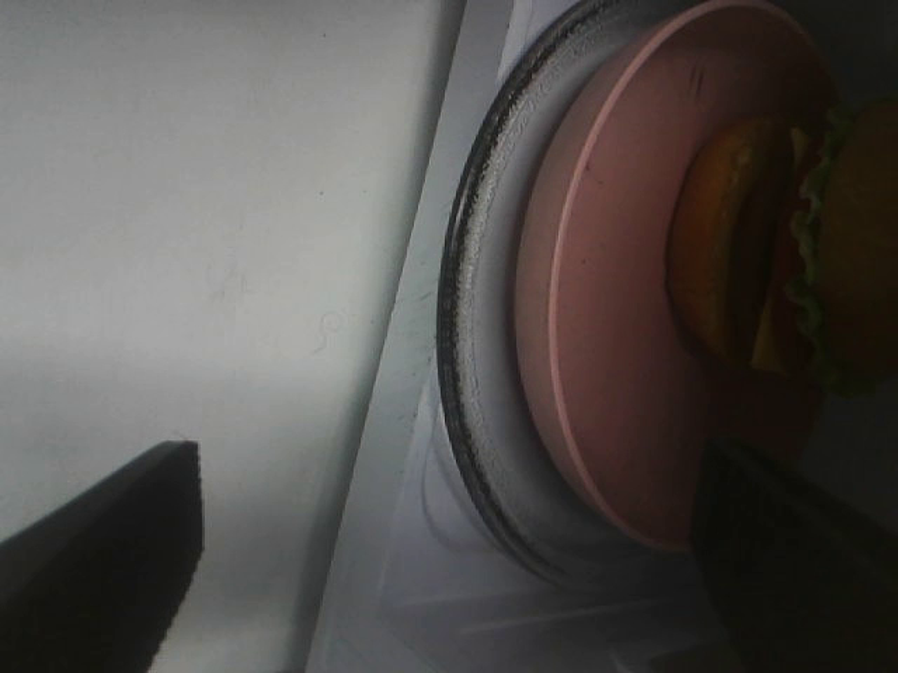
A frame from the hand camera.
Identify whether the pink dish @ (604, 323) is left or right of the gripper in the image.
Right.
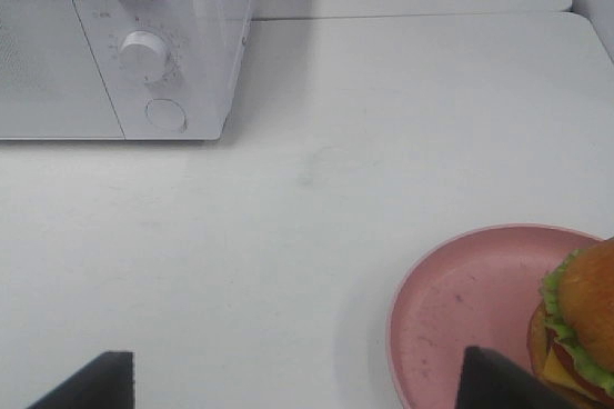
Identify whether the burger @ (603, 322) is left or right of the gripper in the image.
Right.
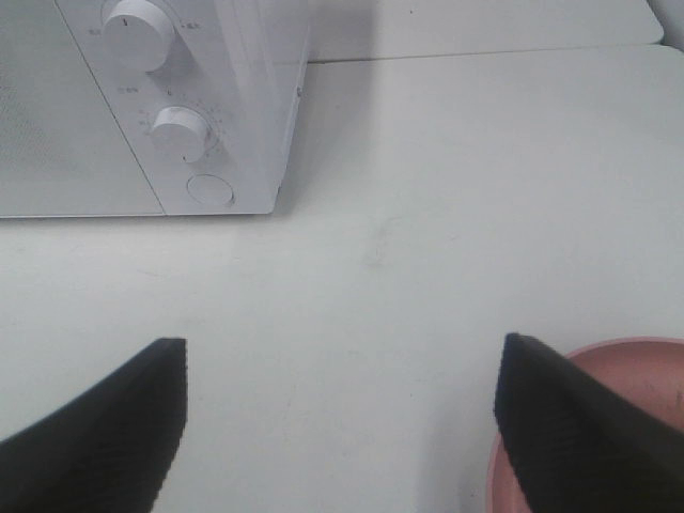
Identify whether the salmon-pink dish @ (631, 369) is left or right of the gripper in the image.
Right.
